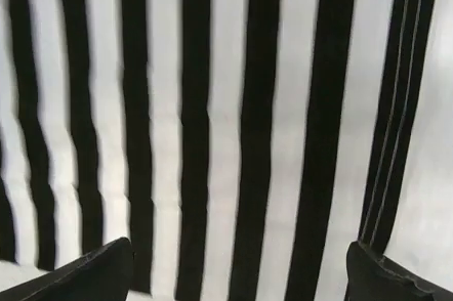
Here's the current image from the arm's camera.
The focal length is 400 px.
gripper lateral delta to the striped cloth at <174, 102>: Left: 0.043 m.
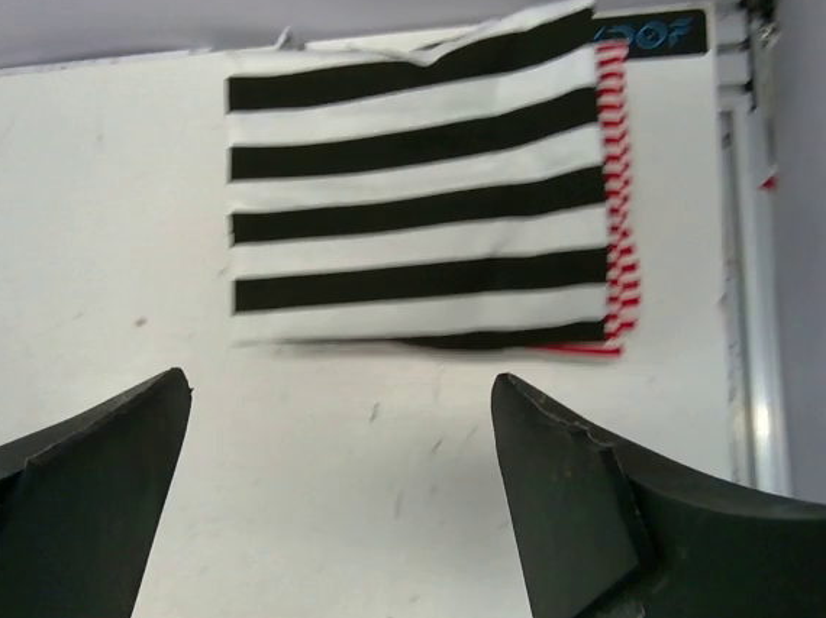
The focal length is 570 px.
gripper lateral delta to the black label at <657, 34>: Right: 0.196 m.
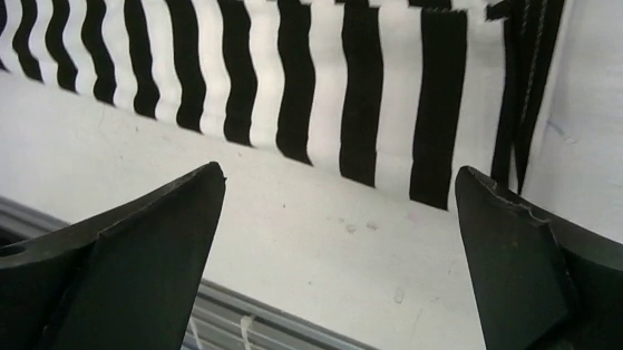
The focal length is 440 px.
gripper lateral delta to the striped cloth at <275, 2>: Left: 0.035 m.
